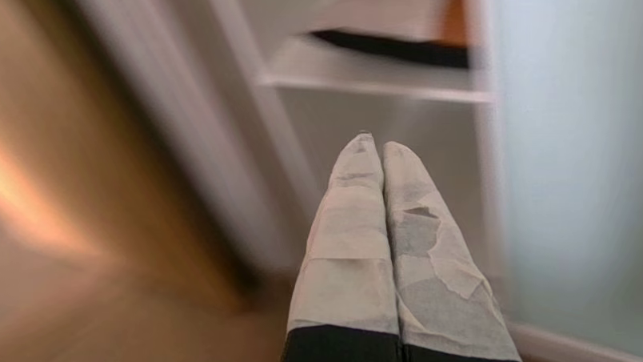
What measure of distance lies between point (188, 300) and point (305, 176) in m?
0.517

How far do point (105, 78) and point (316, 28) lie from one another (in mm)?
342

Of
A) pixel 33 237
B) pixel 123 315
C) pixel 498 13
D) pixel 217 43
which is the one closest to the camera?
pixel 498 13

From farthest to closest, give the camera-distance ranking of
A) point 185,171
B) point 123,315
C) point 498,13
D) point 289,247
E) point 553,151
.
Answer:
point 123,315, point 289,247, point 185,171, point 553,151, point 498,13

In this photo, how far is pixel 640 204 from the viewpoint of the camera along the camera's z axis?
0.624 metres

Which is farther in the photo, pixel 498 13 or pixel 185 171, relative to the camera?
pixel 185 171

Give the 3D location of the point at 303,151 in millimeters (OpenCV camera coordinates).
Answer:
(-37, -60, 1071)

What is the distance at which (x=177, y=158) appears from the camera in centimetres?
102.8

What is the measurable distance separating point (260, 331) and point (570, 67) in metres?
0.928

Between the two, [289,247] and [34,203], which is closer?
[289,247]

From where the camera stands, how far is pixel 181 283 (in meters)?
1.352

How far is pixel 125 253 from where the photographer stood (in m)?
1.405

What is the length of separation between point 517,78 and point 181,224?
0.705 m

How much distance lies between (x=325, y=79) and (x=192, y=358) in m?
0.761

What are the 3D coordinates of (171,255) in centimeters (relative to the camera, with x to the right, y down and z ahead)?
(-35.3, 17.5, 122.2)

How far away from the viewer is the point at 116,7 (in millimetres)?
795

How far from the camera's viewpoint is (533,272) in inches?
33.05

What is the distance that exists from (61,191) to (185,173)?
16.14 inches

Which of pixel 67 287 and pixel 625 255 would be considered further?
pixel 67 287

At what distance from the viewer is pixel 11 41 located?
791 mm

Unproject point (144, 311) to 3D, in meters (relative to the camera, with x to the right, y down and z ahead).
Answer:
(-0.465, 0.344, 1.359)

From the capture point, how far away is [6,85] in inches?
36.70

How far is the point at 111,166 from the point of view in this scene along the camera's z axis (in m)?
0.975
